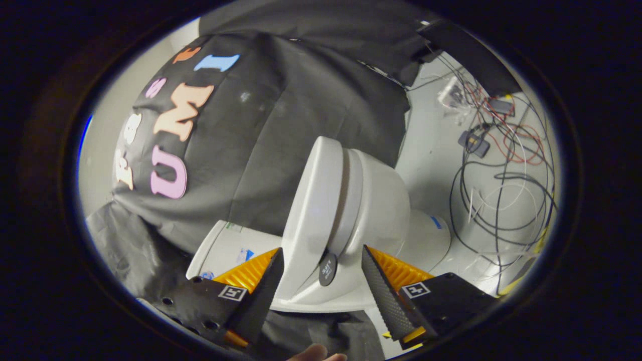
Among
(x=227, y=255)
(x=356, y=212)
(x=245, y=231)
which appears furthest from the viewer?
(x=245, y=231)

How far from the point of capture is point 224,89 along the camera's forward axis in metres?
0.56

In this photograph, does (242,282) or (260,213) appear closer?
(242,282)

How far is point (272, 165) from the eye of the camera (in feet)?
2.33

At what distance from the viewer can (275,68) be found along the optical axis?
0.61m

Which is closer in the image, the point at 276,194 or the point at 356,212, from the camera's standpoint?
the point at 356,212

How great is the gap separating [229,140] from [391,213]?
753 mm

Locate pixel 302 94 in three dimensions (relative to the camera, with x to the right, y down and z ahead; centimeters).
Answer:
(-10.8, -51.1, 66.8)

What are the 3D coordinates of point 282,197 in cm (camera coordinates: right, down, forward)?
(-19.9, 5.5, 74.8)

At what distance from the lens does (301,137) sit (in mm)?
703

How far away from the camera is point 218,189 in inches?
27.19

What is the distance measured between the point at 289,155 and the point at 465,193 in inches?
27.84

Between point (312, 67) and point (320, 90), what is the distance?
0.18 m

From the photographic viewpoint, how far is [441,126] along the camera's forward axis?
1.659 ft

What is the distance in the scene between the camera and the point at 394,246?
217 mm

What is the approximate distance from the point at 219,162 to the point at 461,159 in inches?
39.19

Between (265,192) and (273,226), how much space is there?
0.20 metres

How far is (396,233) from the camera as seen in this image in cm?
21.9

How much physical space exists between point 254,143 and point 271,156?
0.11 m

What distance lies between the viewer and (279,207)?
0.76 metres

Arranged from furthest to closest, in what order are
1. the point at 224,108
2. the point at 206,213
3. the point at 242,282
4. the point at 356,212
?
the point at 206,213 > the point at 224,108 > the point at 356,212 > the point at 242,282

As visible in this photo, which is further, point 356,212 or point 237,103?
point 237,103

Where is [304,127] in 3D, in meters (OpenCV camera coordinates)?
(-0.095, -0.309, 0.697)
